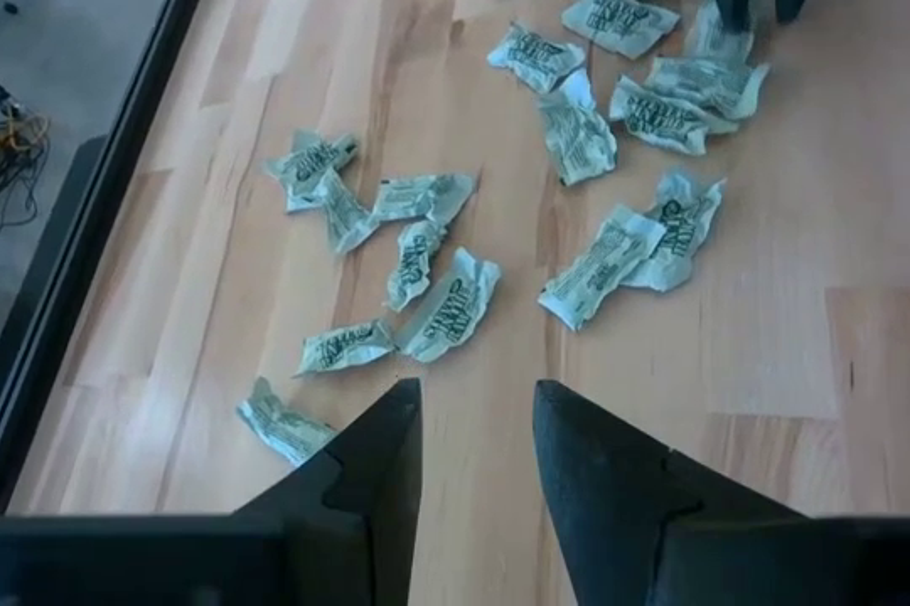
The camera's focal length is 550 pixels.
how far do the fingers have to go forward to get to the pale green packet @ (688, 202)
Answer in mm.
Around 132mm to go.
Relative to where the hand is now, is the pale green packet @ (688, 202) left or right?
Right.
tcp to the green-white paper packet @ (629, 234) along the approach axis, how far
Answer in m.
Estimated 0.129m.
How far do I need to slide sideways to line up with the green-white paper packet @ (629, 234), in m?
My estimate is 0.073m right.
